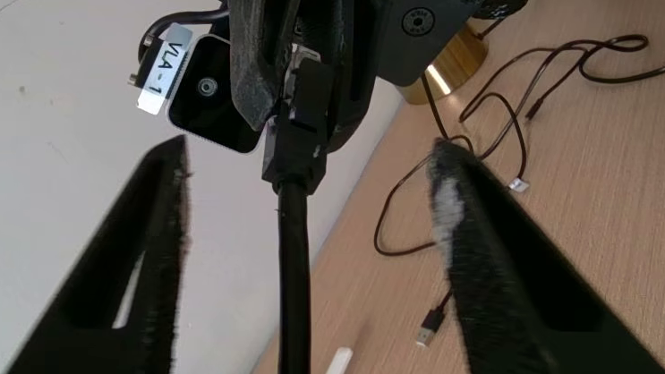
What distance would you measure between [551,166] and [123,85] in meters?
0.378

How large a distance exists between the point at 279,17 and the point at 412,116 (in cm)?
58.2

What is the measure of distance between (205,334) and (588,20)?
0.491 m

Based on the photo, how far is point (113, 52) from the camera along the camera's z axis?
512 millimetres

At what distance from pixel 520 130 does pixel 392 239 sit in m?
0.149

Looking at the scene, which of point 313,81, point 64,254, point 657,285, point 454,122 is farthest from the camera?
point 454,122

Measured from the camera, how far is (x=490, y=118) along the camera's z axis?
0.604 meters

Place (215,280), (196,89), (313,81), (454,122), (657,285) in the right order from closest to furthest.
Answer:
(313,81) < (196,89) < (657,285) < (215,280) < (454,122)

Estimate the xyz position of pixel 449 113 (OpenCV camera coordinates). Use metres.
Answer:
(0.127, -0.082, 0.663)

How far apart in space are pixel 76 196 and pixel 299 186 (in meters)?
0.409

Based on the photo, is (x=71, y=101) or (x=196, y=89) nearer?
(x=196, y=89)

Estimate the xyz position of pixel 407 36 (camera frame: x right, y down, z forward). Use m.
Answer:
(0.024, -0.049, 0.192)

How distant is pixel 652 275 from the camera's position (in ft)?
1.237

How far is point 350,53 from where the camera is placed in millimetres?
141

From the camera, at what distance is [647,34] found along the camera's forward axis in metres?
0.546

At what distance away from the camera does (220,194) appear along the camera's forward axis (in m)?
0.556

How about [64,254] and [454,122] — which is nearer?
[64,254]

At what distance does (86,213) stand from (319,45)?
1.283 feet

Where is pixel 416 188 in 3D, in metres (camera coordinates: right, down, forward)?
(0.082, 0.001, 0.600)

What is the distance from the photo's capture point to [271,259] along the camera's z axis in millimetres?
584

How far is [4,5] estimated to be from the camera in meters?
0.453

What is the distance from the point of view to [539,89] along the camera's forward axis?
58.9cm

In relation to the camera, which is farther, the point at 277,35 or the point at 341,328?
the point at 341,328
